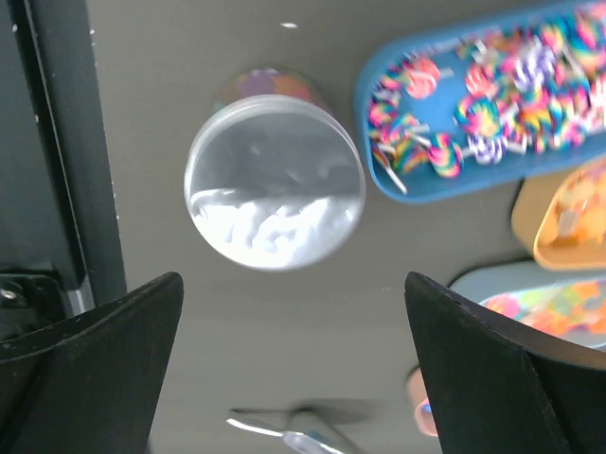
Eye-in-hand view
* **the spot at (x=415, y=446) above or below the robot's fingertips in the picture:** below
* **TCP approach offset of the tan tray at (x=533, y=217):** 114 mm
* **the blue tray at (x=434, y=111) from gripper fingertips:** 182 mm
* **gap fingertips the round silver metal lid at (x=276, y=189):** 46 mm
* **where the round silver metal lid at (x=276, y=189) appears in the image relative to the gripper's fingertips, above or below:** above
